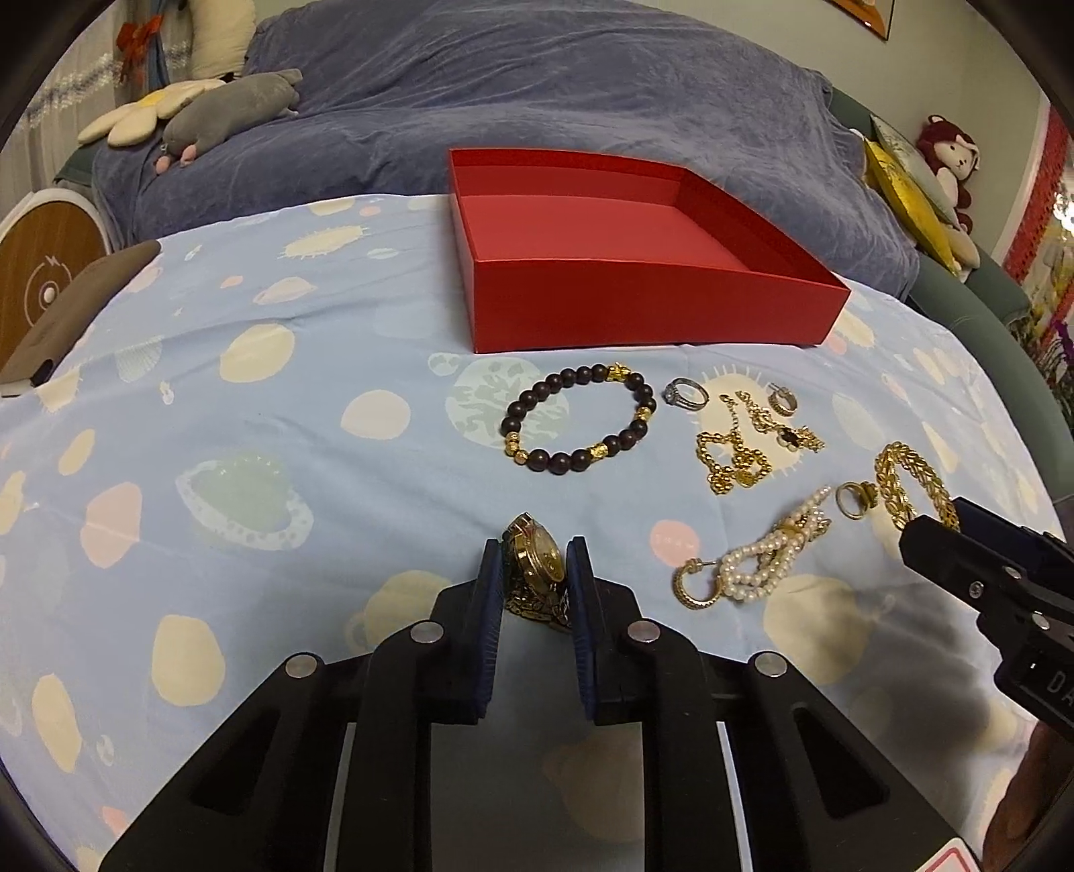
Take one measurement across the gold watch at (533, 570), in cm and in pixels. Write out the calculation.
Real size ≈ 3.2 cm
Edges: (530, 516), (536, 620)
Size in pixels = sqrt((536 - 530)^2 + (620 - 516)^2) = 104 px
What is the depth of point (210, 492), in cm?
12.7
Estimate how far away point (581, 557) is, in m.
0.11
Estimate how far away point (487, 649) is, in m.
0.08
